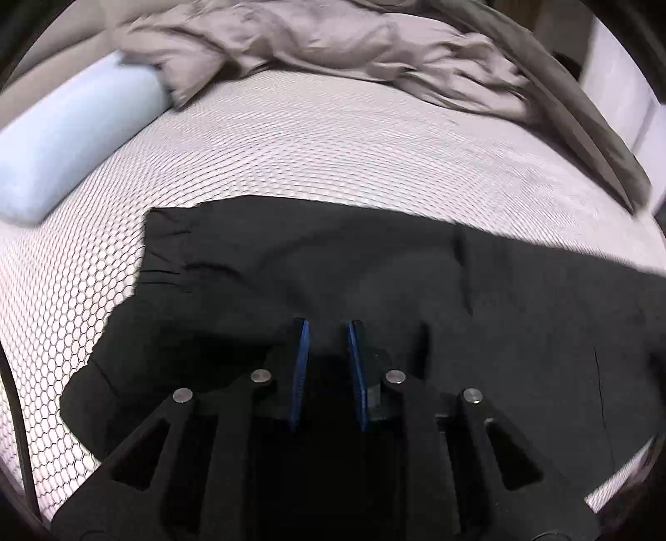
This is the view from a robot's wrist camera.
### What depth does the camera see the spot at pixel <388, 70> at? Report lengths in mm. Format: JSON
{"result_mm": 455}

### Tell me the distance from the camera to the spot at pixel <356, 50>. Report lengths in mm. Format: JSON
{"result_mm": 451}

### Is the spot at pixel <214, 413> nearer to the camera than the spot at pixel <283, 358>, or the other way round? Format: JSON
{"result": "spot at pixel <214, 413>"}

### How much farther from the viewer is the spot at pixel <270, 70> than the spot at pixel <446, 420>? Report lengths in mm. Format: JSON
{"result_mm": 425}

